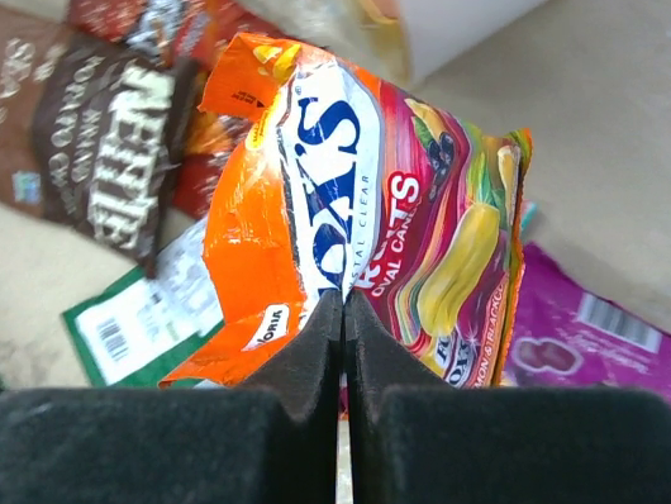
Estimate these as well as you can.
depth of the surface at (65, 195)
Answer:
I'd say 402 mm.
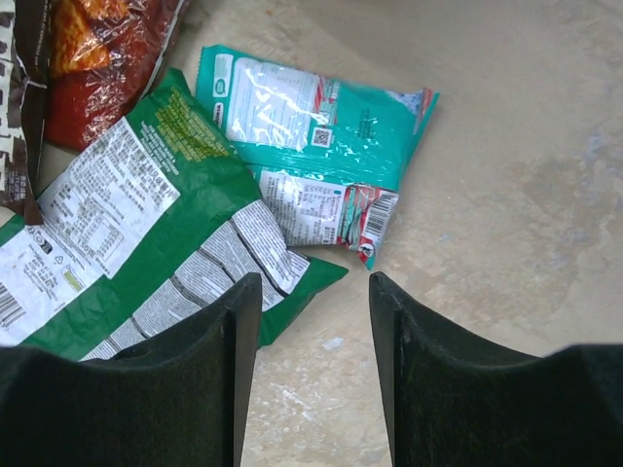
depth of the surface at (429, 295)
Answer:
I'd say 298 mm.
